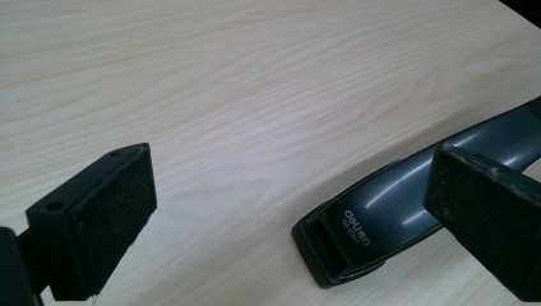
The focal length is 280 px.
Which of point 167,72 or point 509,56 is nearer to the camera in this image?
point 167,72

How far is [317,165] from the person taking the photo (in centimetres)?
22.6

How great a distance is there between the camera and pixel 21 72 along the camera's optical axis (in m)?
0.23

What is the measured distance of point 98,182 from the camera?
0.220ft

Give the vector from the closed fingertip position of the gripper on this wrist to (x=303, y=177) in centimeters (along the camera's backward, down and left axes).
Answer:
(-10.5, 1.3, -1.6)

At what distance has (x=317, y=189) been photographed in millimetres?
214

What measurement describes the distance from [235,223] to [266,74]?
0.497 ft

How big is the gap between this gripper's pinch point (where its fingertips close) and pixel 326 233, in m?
0.08

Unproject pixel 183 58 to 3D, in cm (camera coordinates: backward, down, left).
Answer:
(-26.5, -9.1, 8.3)

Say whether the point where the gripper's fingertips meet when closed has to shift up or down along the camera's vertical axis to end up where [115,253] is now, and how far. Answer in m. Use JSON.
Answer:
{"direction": "down", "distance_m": 0.020}

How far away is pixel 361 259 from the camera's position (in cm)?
15.9

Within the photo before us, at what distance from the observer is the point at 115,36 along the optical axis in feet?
0.87

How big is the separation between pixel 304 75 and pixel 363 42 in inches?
4.14

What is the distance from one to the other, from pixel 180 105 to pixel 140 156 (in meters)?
0.16

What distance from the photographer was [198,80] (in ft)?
0.83

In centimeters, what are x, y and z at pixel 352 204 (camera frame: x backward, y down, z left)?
(-16.7, 3.2, -5.1)

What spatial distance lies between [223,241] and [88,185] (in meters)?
0.13

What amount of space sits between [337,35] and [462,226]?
0.30m

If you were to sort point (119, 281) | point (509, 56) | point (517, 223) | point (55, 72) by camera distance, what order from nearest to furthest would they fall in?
point (517, 223) < point (119, 281) < point (55, 72) < point (509, 56)

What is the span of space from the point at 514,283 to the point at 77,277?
0.327ft

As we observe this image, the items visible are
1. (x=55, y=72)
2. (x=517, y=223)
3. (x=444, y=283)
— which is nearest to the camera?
(x=517, y=223)

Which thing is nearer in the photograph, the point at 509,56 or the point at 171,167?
the point at 171,167

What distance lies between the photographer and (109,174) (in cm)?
7.1

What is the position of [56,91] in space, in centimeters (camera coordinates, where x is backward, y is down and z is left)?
(-22.3, -5.0, 17.3)

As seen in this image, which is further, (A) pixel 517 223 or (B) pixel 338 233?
(B) pixel 338 233

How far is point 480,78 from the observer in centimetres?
32.9

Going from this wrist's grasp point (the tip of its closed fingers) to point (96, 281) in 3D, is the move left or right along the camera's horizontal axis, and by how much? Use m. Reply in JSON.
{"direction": "left", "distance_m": 0.052}
